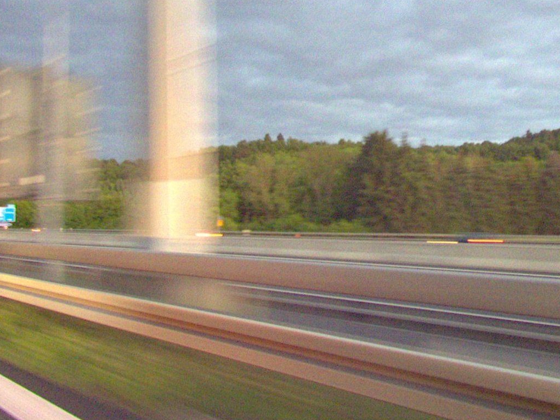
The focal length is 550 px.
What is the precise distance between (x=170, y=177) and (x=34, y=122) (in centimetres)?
495

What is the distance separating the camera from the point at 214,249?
32.2 m

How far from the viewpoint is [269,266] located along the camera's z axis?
28.1 feet

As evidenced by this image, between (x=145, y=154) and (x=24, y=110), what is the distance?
168 inches

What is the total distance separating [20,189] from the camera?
11.1 metres

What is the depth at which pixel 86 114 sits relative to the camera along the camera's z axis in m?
11.9

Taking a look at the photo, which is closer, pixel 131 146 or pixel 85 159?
pixel 131 146

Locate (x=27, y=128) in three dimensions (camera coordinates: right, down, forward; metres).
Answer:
(-4.74, -1.51, 11.20)

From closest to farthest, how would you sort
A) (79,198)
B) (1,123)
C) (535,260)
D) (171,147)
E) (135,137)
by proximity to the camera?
(171,147), (135,137), (1,123), (79,198), (535,260)

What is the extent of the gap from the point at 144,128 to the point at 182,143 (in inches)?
30.0

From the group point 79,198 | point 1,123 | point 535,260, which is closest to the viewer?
point 1,123

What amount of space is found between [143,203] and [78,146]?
4445mm

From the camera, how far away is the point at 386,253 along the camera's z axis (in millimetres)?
22702

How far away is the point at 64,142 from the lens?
38.4 ft

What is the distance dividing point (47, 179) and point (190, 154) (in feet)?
14.9

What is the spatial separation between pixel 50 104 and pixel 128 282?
375 cm

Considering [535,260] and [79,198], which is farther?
[535,260]

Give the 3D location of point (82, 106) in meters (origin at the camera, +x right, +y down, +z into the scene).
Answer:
(-3.99, -2.06, 11.91)

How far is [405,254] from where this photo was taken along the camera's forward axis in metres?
22.0

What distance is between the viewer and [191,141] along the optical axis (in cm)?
796

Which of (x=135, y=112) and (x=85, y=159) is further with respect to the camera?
(x=85, y=159)

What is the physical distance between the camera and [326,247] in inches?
1003

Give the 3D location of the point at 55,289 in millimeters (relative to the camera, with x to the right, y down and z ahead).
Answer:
(-6333, 2226, 16692)
